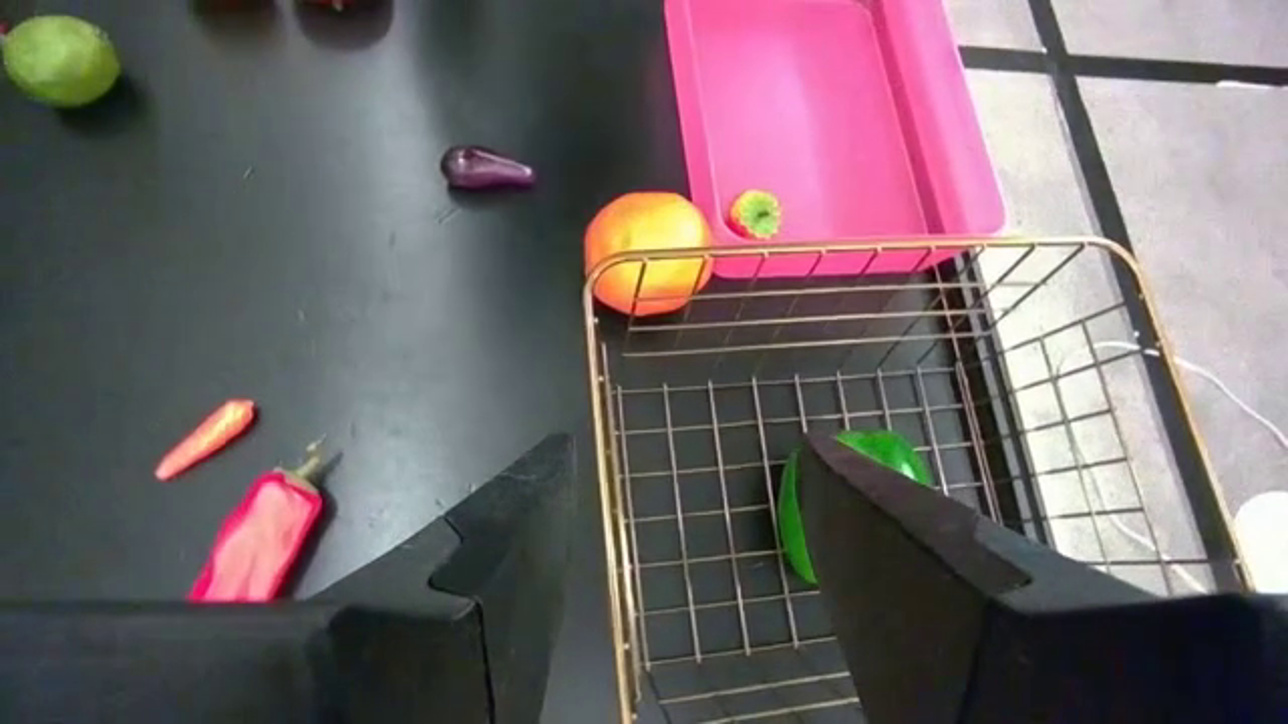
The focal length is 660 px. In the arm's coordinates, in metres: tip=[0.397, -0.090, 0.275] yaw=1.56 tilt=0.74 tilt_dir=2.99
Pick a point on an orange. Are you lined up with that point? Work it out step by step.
Orange: at (651, 220)
Spot straight below the gripper: (595, 568)
Error right in the image ≈ 0.020 m
Error up in the image ≈ 0.177 m
Image right, in the arm's axes = (cos(yaw), sin(yaw)) = (cos(1.56), sin(1.56)) = (0.011, 1.000)
Image up, in the arm's axes = (-sin(yaw), cos(yaw)) = (-1.000, 0.011)
Move = error right * image right + error up * image up = 0.020 * (0.011, 1.000) + 0.177 * (-1.000, 0.011) = (-0.177, 0.022) m
New position = tip + move = (0.397, -0.090) + (-0.177, 0.022) = (0.220, -0.068) m
Length of the move = sqrt((-0.177)^2 + 0.022^2) = 0.178 m
Lined up (within 0.02 m)? 0.178 >= 0.02, so no
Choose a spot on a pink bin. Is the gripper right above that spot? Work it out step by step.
Pink bin: at (830, 121)
Spot straight below the gripper: (595, 568)
Error right in the image ≈ 0.163 m
Error up in the image ≈ 0.315 m
Image right, in the arm's axes = (cos(yaw), sin(yaw)) = (cos(1.56), sin(1.56)) = (0.011, 1.000)
Image up, in the arm's axes = (-sin(yaw), cos(yaw)) = (-1.000, 0.011)
Move = error right * image right + error up * image up = 0.163 * (0.011, 1.000) + 0.315 * (-1.000, 0.011) = (-0.313, 0.166) m
New position = tip + move = (0.397, -0.090) + (-0.313, 0.166) = (0.084, 0.076) m
Length of the move = sqrt((-0.313)^2 + 0.166^2) = 0.354 m
Lined up (within 0.02 m)? 0.354 >= 0.02, so no
